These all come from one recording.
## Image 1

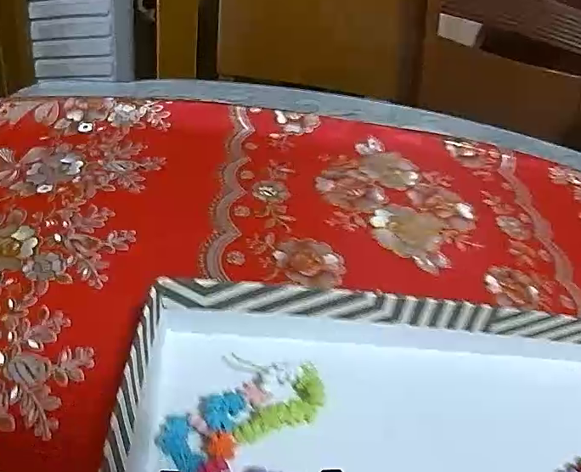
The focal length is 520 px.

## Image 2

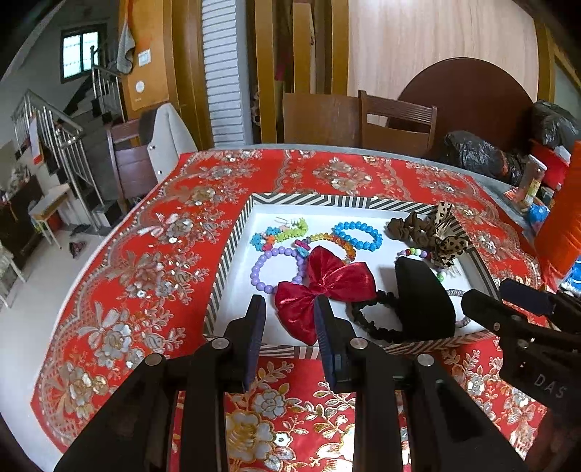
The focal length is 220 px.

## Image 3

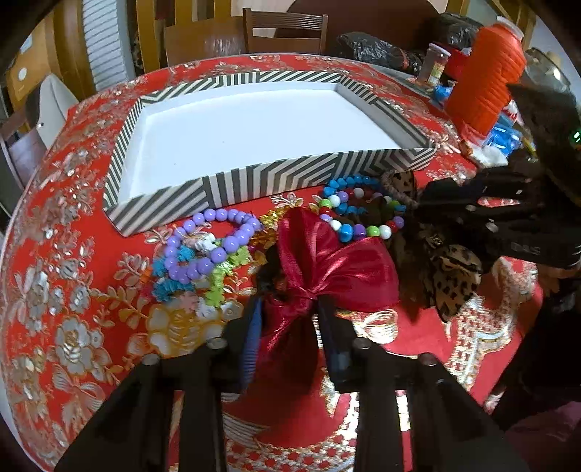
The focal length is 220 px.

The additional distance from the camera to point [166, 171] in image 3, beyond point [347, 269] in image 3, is 62 mm.
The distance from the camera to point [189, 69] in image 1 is 1036 mm.
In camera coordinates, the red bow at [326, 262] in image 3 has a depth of 120 mm.
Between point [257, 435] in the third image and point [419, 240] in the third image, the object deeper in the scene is point [419, 240] in the third image.
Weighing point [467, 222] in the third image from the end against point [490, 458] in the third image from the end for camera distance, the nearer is point [490, 458] in the third image from the end.
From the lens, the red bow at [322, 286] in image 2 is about 221 mm away.
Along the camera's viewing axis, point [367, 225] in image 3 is 145 mm out.
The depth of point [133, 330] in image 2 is 198 mm.
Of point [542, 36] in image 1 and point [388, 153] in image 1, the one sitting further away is point [542, 36] in image 1.
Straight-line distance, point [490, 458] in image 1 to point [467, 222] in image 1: 214 mm.
